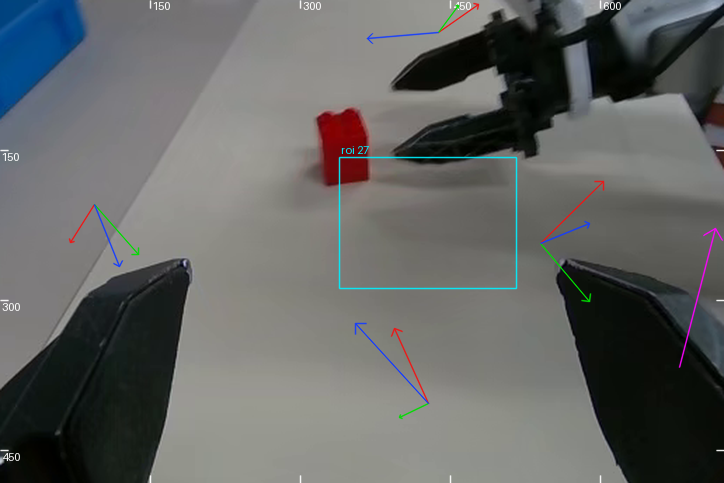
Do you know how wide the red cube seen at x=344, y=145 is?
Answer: Approximately 3.0 cm.
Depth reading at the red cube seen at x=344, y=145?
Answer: It's roughly 34.7 cm from the lens.
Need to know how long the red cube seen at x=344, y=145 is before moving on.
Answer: I make the red cube seen at x=344, y=145 about 4.7 cm.
